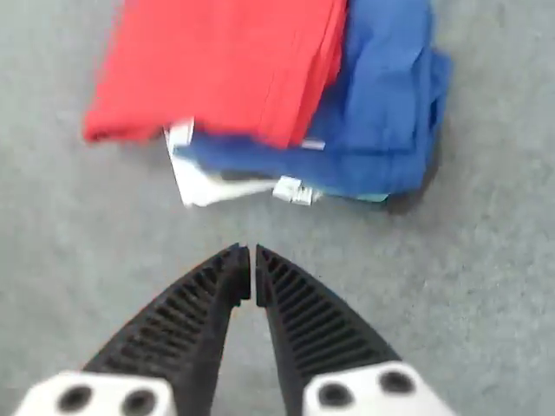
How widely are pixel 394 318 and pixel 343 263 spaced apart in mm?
56

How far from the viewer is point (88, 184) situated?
0.938ft

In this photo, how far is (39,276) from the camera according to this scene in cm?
27.8

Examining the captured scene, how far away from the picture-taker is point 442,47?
31.6 centimetres

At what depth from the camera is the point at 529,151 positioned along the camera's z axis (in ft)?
1.035

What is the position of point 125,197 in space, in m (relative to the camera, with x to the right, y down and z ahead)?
(-0.107, -0.005, 0.287)

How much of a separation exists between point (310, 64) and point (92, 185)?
0.176m

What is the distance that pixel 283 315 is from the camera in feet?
0.330

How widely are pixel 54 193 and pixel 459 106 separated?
0.313 metres

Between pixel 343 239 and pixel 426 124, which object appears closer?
pixel 426 124

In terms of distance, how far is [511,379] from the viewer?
302 millimetres

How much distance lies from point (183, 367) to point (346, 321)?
1.55 inches

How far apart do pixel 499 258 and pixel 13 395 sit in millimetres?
368

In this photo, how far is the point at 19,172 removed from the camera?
0.283 m

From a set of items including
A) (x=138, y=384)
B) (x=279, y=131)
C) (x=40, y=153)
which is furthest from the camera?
(x=40, y=153)

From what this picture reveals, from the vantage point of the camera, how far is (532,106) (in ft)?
1.045

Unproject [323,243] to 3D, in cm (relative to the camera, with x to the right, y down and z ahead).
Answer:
(3.8, 2.9, 29.6)

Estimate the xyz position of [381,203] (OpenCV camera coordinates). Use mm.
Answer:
(83, -1, 303)

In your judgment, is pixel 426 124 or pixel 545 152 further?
pixel 545 152

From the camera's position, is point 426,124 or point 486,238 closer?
point 426,124

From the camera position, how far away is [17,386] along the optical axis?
0.271 meters

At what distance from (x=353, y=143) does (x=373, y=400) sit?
0.175 metres

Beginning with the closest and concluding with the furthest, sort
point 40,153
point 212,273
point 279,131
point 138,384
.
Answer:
1. point 138,384
2. point 212,273
3. point 279,131
4. point 40,153
